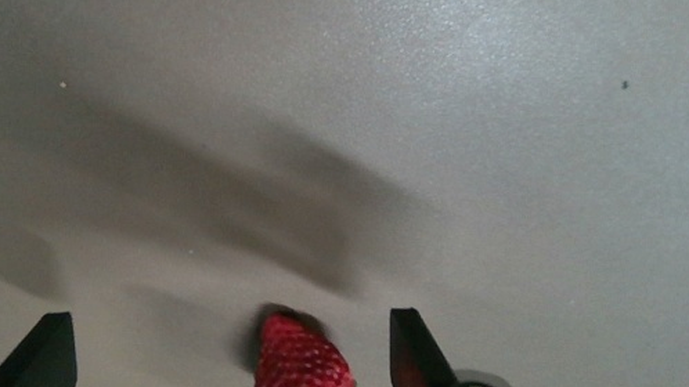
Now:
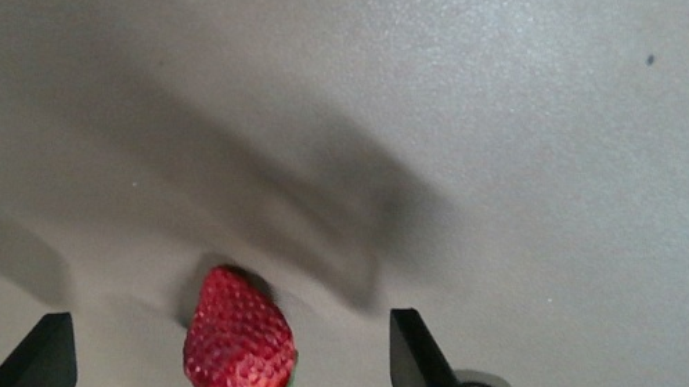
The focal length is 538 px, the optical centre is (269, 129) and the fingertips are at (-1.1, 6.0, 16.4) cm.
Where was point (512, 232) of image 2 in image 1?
[506, 238]
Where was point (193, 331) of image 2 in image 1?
[261, 374]
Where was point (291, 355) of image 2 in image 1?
[351, 385]
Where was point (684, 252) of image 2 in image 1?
[686, 244]
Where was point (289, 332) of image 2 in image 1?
[346, 364]
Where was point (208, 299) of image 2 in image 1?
[268, 344]
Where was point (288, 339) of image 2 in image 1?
[346, 371]
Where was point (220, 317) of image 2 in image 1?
[284, 360]
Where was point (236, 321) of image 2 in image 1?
[299, 362]
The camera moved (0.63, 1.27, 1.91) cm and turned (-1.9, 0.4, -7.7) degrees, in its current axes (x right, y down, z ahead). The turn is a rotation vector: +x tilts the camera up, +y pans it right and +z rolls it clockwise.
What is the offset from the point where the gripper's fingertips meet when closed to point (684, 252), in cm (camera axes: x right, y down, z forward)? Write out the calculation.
Match in image 1: (686, 244)
Lens distortion: small
With the camera's turn undone = (686, 244) rotated by (1.9, -0.4, 7.7) degrees = (659, 279)
Parallax in y = 279 - 252 = 27 px
Pixels from centre = 279 - 129 = 150 px
Depth = (focal length * move down - pixels from centre * move ahead) / parallax = (538 * 1.27 - 150 * 1.91) / 27 = (683.26 - 286.5) / 27 = 396.76 / 27 = 14.7 cm
Right of the camera ~ 11.5 cm
Down from the camera ~ 3.4 cm
From the fingertips = (right, down, depth) - fingertips = (11.5, 3.4, 14.7) - (-1.1, 6.0, 16.4) = (12.6, -2.6, -1.7) cm
Would closing now pinch that exact spot? no
